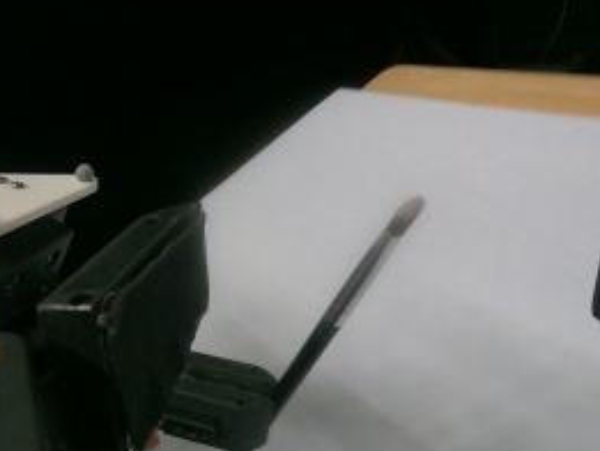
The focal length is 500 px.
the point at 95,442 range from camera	71 millimeters
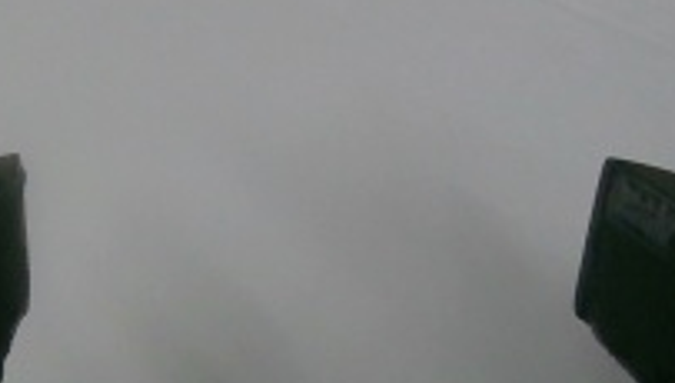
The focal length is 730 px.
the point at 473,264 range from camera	174 millimeters
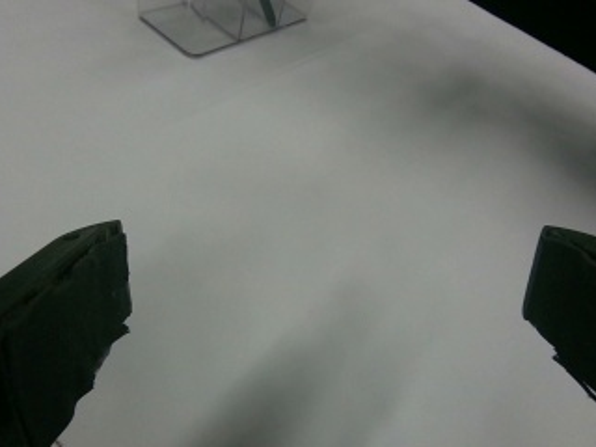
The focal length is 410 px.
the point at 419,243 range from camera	219 millimeters
